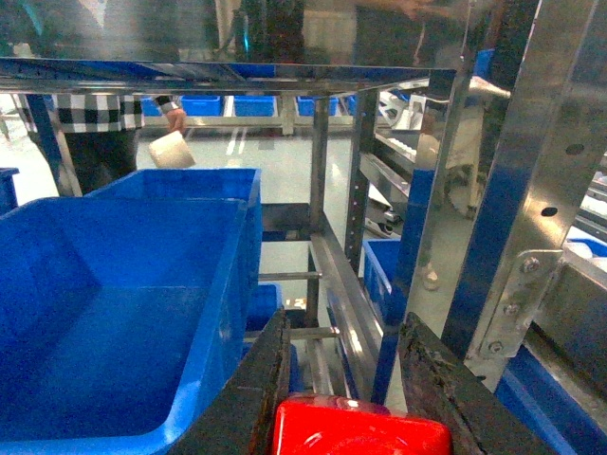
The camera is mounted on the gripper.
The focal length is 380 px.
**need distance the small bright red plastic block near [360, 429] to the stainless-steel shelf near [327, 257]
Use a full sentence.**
From the small bright red plastic block near [360, 429] to the stainless-steel shelf near [327, 257] it is 82.1cm.

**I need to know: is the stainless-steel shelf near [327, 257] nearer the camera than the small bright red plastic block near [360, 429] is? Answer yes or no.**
No.

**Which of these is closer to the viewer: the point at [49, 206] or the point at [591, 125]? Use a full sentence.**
Comparing how far the point at [49, 206] and the point at [591, 125] are from the camera, the nearer is the point at [591, 125].

